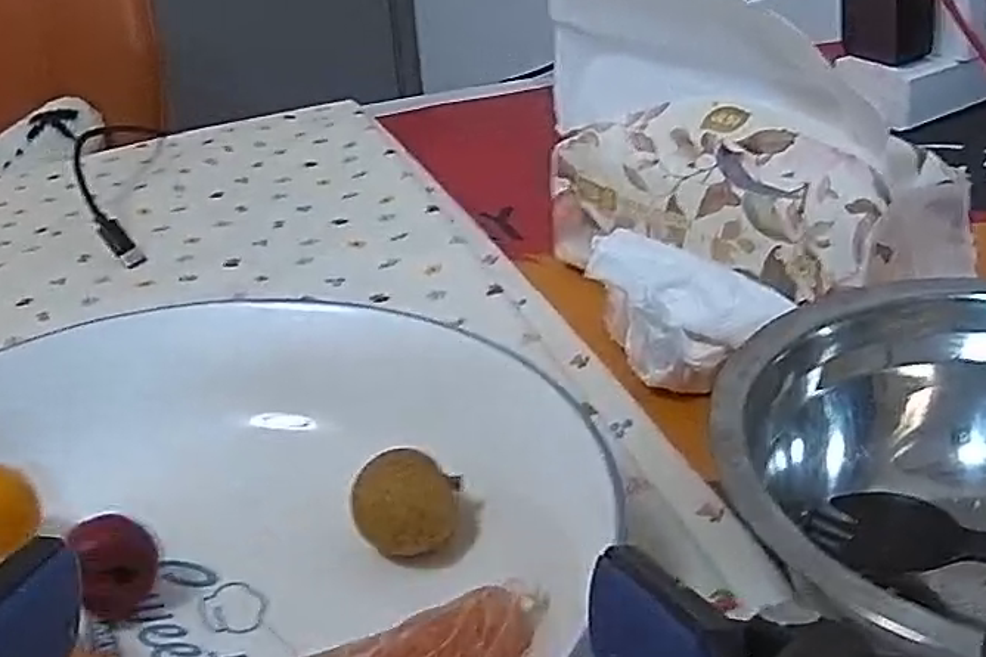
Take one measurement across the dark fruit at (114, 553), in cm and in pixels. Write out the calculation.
Actual span ≈ 2.5 cm
Opposite edges: (103, 513), (132, 614)
Span in pixels = sqrt((132 - 103)^2 + (614 - 513)^2) = 105 px
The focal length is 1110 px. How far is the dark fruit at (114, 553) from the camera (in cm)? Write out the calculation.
Depth = focal length * actual span / span in pixels = 1110 * 2.5 / 105 = 26.4 cm
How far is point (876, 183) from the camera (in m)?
0.312
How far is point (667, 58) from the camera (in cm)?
36.3
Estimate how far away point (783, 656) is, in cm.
8.6
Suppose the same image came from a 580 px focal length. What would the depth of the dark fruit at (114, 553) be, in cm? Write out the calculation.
Depth = focal length * actual span / span in pixels = 580 * 2.5 / 105 = 13.8 cm
